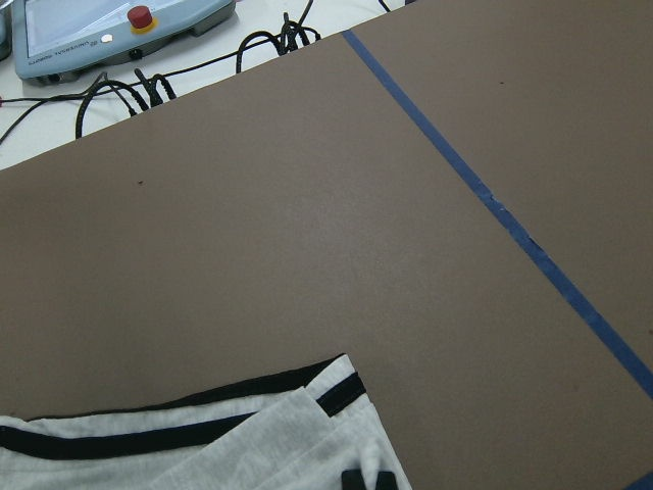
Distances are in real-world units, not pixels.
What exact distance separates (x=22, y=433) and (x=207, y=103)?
0.277m

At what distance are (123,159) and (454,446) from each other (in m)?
0.320

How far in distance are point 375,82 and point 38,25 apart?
0.545 m

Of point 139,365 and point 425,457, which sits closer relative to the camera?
point 425,457

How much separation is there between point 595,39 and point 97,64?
22.90 inches

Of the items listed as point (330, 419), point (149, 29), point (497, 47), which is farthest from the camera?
point (149, 29)

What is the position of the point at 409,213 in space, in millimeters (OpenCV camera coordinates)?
(56, -20, 321)

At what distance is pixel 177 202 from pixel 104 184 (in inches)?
2.67

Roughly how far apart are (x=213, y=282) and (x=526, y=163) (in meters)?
0.231

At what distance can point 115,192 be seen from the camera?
1.194ft

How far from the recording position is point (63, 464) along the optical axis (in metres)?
0.256

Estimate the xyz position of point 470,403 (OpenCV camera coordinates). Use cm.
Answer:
(7.6, 8.5, 25.2)

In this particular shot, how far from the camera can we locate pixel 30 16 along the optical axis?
0.669 m

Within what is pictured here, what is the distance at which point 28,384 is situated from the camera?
0.950ft

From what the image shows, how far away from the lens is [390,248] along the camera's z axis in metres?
0.308

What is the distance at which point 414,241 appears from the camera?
0.309 meters

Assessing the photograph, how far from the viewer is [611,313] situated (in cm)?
26.7

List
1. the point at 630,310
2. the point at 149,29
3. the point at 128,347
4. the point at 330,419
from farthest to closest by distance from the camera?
the point at 149,29 > the point at 128,347 > the point at 630,310 > the point at 330,419

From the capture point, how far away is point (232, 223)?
1.099 feet

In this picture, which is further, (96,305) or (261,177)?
(261,177)

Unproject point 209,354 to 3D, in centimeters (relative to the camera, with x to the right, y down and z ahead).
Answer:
(-7.1, 6.7, 28.5)

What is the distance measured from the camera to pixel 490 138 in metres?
0.348

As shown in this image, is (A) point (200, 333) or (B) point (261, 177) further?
(B) point (261, 177)
